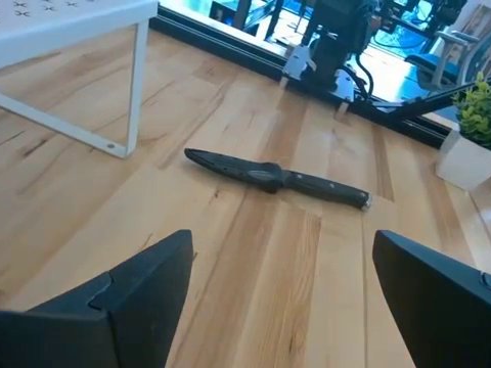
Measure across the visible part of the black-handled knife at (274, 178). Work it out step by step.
Physical size ≈ 19.9 cm
Opposite edges: (184, 151), (368, 207)
Apparent size = √((368 − 184)² + (207 − 151)²) = 192 px
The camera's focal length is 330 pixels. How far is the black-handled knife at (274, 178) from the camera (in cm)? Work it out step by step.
Depth = focal length × physical size / apparent size = 330 × 19.9 / 192 = 34.2 cm
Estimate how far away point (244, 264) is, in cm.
25.5
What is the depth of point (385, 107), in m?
0.556
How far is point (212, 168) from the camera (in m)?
0.315
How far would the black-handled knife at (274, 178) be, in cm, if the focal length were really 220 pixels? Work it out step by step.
Depth = focal length × physical size / apparent size = 220 × 19.9 / 192 = 22.8 cm
